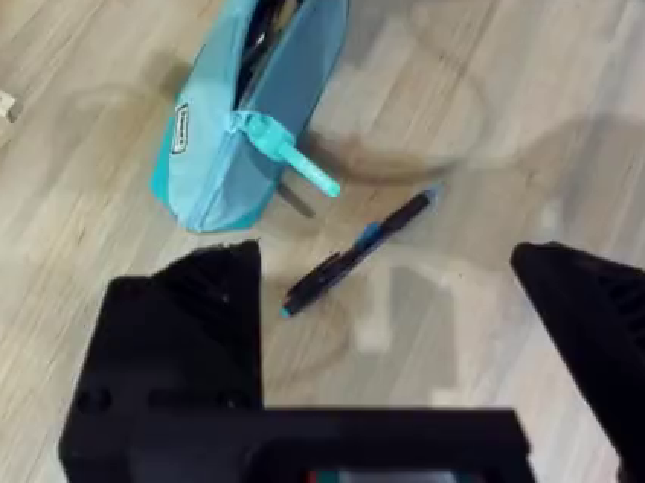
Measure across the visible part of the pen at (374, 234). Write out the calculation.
Actual span ≈ 14.2 cm
Endpoints: (280, 313), (431, 187)
Span in the image = sqrt((431 - 280)^2 + (313 - 187)^2) = 197 px
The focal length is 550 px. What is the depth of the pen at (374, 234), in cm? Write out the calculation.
Depth = focal length * actual span / span in the image = 550 * 14.2 / 197 = 39.6 cm
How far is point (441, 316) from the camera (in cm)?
38.3
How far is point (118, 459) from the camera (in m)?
0.098
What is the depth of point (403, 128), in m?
0.412
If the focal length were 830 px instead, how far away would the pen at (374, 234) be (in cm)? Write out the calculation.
Depth = focal length * actual span / span in the image = 830 * 14.2 / 197 = 59.8 cm
